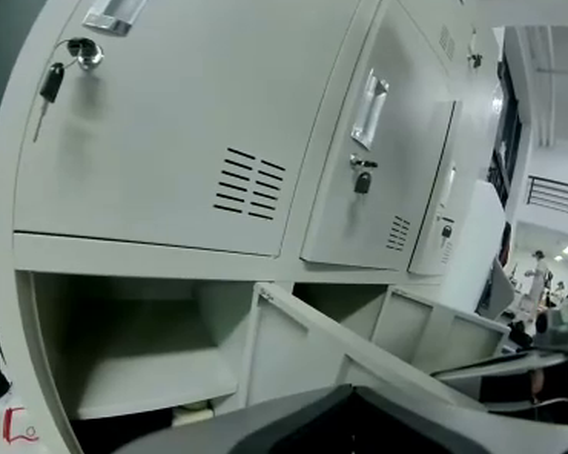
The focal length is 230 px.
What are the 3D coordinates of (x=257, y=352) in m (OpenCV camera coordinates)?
(-0.042, 0.164, 0.286)

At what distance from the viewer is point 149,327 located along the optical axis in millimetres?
454

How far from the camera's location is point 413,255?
0.45m

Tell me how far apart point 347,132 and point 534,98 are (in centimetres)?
660.0

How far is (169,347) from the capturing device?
40.9 cm

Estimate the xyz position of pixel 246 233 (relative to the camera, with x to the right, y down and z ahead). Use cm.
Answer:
(-4.0, 0.7, 25.5)

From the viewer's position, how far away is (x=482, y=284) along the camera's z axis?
2.599ft

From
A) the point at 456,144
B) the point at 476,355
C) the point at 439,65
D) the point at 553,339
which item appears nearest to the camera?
the point at 553,339

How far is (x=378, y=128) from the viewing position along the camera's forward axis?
0.31 meters

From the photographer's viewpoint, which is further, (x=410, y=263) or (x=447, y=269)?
(x=447, y=269)

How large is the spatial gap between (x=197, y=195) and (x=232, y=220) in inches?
1.67

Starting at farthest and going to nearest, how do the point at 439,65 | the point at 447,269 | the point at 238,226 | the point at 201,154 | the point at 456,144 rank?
the point at 447,269 > the point at 456,144 > the point at 439,65 > the point at 238,226 > the point at 201,154

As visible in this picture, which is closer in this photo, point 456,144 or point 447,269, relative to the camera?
point 456,144

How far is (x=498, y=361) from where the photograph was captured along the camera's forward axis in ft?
0.35

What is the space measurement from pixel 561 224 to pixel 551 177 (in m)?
1.35

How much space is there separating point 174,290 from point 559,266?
7.35m

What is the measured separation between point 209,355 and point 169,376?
0.298ft

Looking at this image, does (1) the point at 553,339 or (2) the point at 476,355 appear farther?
(2) the point at 476,355

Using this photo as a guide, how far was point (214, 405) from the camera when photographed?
447 millimetres

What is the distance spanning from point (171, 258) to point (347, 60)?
30.7 centimetres

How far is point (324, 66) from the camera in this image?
0.26 meters

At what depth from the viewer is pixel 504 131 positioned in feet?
10.10

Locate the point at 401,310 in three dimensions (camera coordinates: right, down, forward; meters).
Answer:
(0.237, 0.169, 0.410)
